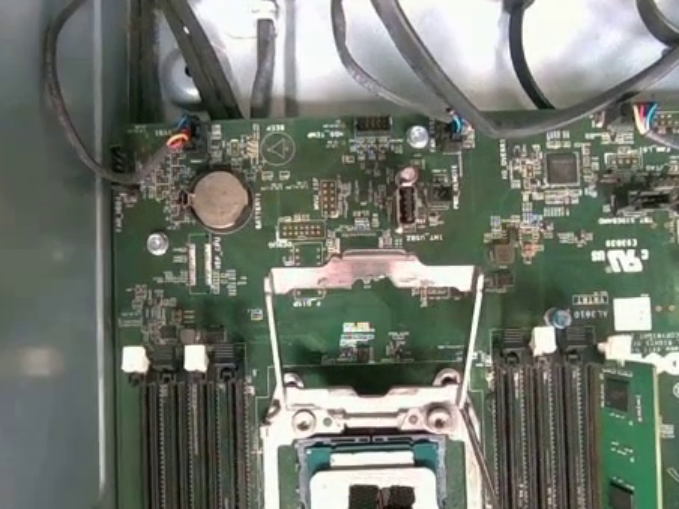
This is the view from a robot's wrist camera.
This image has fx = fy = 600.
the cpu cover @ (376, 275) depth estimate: 20.6 centimeters
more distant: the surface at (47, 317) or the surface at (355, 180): the surface at (355, 180)
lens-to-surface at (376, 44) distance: 23.3 centimeters
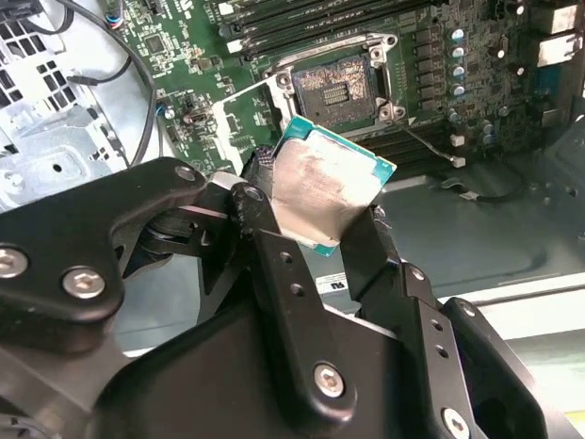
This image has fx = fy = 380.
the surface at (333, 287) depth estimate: 26.0 centimeters
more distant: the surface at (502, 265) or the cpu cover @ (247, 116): the cpu cover @ (247, 116)
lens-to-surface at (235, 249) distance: 10.0 centimeters
